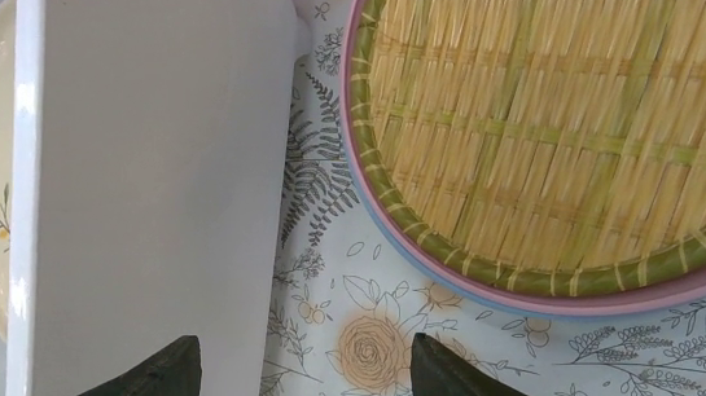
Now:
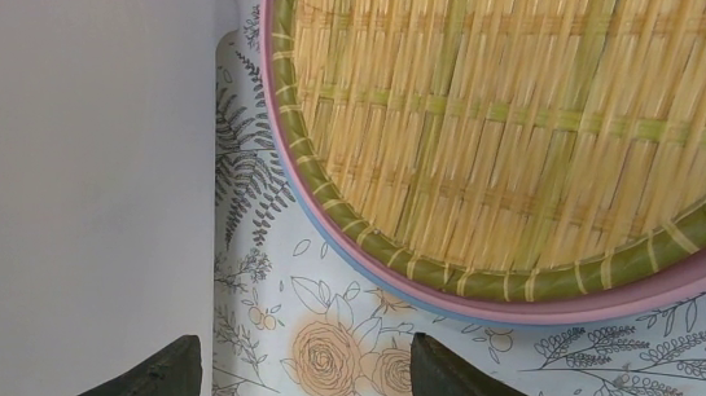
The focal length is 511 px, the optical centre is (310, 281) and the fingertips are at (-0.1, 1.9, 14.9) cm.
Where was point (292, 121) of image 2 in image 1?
[363, 133]
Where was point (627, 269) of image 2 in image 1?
[661, 270]
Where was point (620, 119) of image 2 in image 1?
[658, 146]
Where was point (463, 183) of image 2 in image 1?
[516, 194]
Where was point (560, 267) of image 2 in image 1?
[601, 267]
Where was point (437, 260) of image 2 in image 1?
[489, 259]
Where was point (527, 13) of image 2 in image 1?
[581, 55]
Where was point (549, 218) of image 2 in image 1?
[593, 226]
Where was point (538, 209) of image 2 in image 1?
[583, 218]
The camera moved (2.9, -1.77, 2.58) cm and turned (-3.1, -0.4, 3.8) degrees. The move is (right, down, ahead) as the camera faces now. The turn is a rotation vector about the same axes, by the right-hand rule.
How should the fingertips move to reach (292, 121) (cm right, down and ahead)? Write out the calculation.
Match in image 1: (363, 133)
Lens distortion: small
Without the rotation = (363, 133) rotated by (3.1, 0.4, -3.8) degrees = (357, 99)
Shift in x = 357 - 292 = 65 px
Pixels from centre = 357 - 310 = 47 px
Depth = (focal length × move right - pixels from centre × move ahead) / shift = (511 × 2.9 - 47 × 2.58) / 65 = (1481.9 - 121.26) / 65 = 1360.64 / 65 = 20.9 cm
Right of the camera = (x - centre x) × depth / focal length = (292 - 310) × 20.9 / 511 = -0.7 cm
Down from the camera = (y - centre y) × depth / focal length = (121 - 281) × 20.9 / 511 = -6.5 cm
Offset = (right, down, depth) - fingertips = (-0.7, -6.5, 20.9) - (-0.1, 1.9, 14.9) = (-0.6, -8.4, 6.0) cm
Would closing now pinch that exact spot? no
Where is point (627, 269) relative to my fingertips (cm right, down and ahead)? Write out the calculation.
Match in image 1: (661, 270)
Lens distortion: small
Without the rotation = (661, 270) rotated by (3.1, 0.4, -3.8) degrees = (665, 219)
Shift in y = 219 - 269 = -50 px
Pixels from centre = 219 - 281 = -62 px
Depth = (focal length × move down - pixels from centre × move ahead) / shift = (511 × (-1.77) - (-62) × 2.58) / (-50) = (-904.47 - (-159.96)) / (-50) = -744.51 / (-50) = 14.9 cm
Right of the camera ≈ 9.4 cm
Down from the camera ≈ -0.3 cm
Offset = (right, down, depth) - fingertips = (9.4, -0.3, 14.9) - (-0.1, 1.9, 14.9) = (9.5, -2.2, 0.0) cm
Would closing now pinch that exact spot? no
